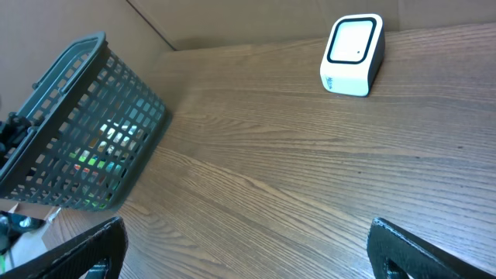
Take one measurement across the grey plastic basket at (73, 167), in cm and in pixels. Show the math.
Physical size ≈ 37.0 cm
Edge pixels: (43, 204), (124, 63)
Apparent size = √((124 - 43)² + (204 - 63)²) = 163 px
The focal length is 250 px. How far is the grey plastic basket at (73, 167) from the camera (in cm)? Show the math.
Distance from the camera = focal length × physical size / apparent size = 250 × 37.0 / 163 = 56.7 cm
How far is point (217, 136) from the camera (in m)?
0.626
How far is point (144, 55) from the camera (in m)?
1.041
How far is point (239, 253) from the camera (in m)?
0.445
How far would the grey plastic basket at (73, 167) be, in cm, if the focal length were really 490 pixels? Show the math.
Distance from the camera = focal length × physical size / apparent size = 490 × 37.0 / 163 = 111.2 cm
